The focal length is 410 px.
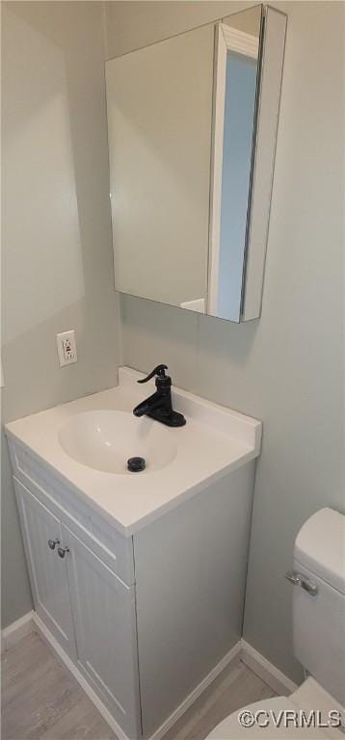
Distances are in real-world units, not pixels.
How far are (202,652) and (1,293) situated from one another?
1259 mm

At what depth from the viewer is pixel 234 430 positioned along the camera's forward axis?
1.19 m

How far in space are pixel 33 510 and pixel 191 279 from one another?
863 mm

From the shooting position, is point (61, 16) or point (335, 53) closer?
point (335, 53)

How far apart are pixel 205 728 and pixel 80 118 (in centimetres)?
189

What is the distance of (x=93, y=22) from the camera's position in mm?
1160

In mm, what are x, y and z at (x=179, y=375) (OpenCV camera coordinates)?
(24, 17, 1354)

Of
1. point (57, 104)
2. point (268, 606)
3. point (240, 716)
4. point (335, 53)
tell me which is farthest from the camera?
point (268, 606)

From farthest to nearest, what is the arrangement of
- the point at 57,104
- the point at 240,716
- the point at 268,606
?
the point at 268,606 → the point at 57,104 → the point at 240,716

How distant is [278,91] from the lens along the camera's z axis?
2.90 feet

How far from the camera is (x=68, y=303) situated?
1.32m

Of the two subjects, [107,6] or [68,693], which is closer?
[107,6]

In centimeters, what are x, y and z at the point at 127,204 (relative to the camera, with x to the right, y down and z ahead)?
(-14, -51, 128)

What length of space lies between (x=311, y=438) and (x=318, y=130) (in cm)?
70

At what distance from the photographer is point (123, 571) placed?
0.95 m

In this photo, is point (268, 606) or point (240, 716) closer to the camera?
point (240, 716)

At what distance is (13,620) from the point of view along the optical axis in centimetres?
155

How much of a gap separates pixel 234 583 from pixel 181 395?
24.8 inches

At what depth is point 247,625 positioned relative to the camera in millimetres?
1459

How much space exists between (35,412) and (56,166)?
74 cm

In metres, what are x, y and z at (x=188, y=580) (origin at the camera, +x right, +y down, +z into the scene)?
(0.04, 0.56, 1.11)

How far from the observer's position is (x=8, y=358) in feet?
4.00

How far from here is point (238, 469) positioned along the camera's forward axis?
114 centimetres
